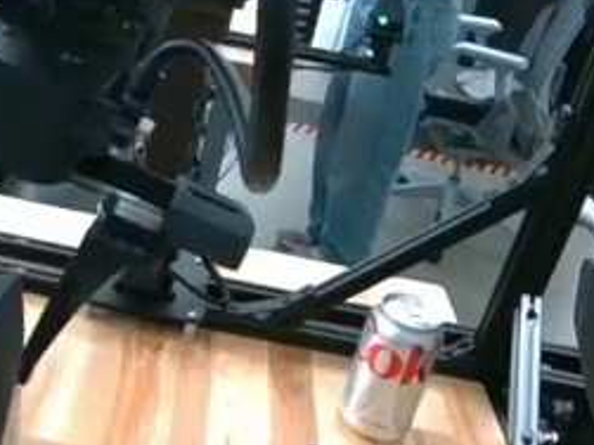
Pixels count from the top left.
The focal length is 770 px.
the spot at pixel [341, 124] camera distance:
214.0 centimeters
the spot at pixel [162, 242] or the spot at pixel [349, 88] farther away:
The spot at pixel [349, 88]
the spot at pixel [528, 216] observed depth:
75.3 centimeters
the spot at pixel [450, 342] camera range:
82.2 centimeters
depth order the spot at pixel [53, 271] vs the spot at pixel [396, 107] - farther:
The spot at pixel [396, 107]
